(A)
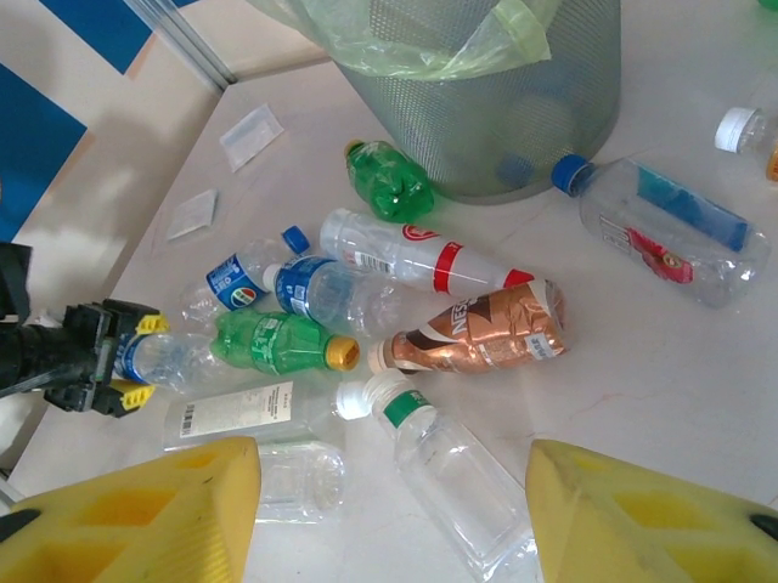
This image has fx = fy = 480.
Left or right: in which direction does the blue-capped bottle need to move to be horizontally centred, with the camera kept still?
left
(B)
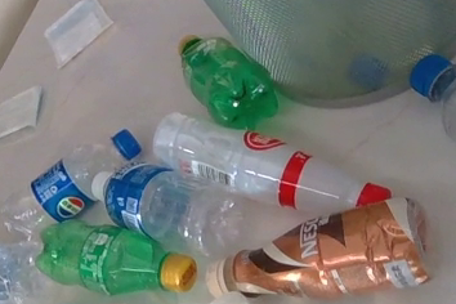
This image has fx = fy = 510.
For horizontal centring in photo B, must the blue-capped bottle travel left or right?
right
